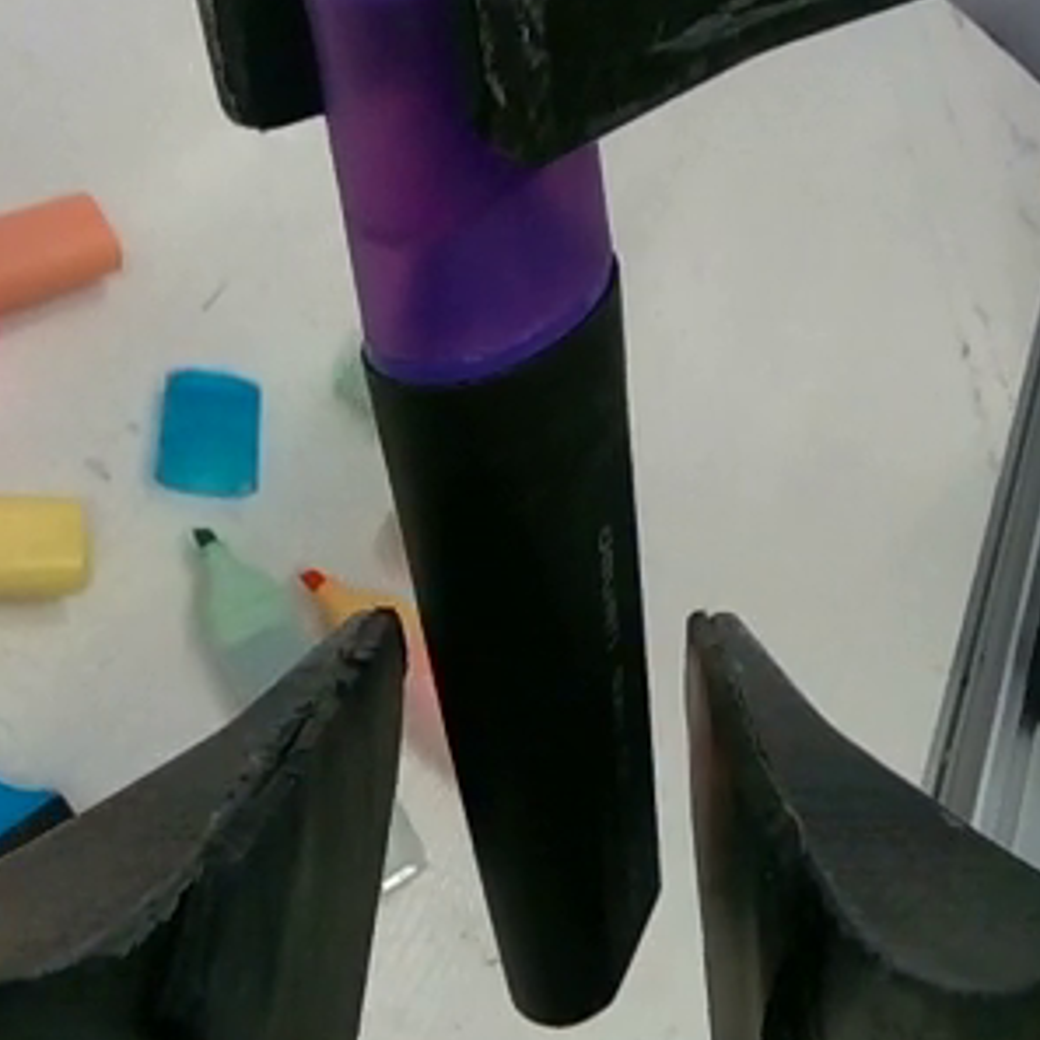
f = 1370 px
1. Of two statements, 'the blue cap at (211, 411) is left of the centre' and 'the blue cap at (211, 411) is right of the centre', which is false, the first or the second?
the second
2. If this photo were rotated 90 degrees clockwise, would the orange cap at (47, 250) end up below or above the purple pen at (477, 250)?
above
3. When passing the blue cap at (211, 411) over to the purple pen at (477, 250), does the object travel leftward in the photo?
no
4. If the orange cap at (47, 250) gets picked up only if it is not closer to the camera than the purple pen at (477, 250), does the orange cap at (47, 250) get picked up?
yes
